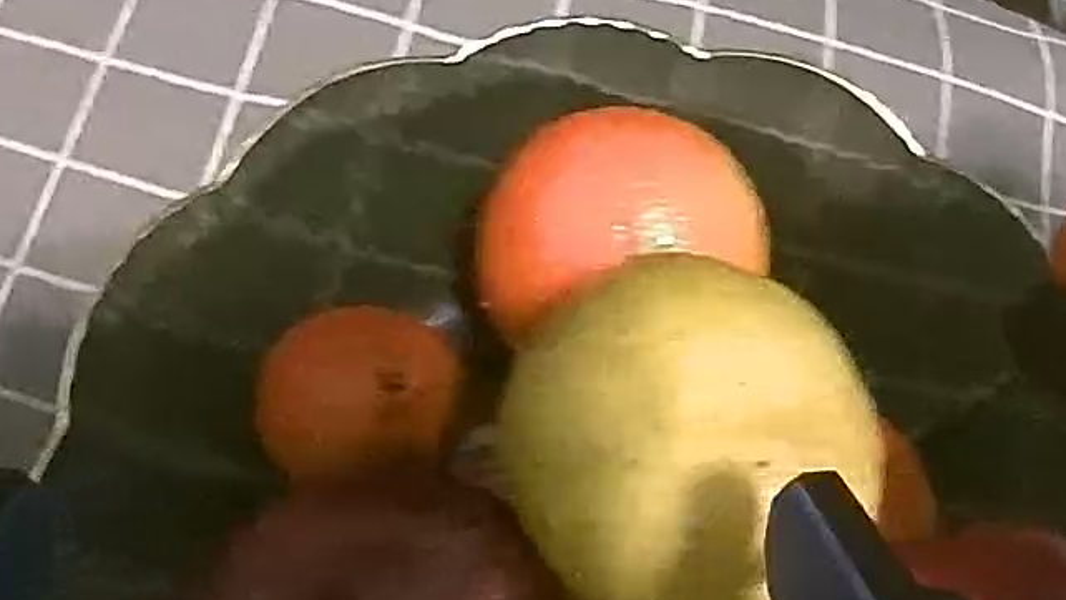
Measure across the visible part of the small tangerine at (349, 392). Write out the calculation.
Physical size ≈ 4.5 cm
Opposite edges: (255, 415), (464, 365)
Size in the image = sqrt((464 - 255)^2 + (415 - 365)^2) = 215 px
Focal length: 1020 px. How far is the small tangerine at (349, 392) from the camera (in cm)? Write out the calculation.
Distance from the camera = focal length * physical size / size in the image = 1020 * 4.5 / 215 = 21.3 cm
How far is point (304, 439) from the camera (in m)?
0.204
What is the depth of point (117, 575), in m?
0.187
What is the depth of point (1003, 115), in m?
0.276
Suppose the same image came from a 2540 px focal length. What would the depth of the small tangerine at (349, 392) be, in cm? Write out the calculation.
Distance from the camera = focal length * physical size / size in the image = 2540 * 4.5 / 215 = 53.2 cm
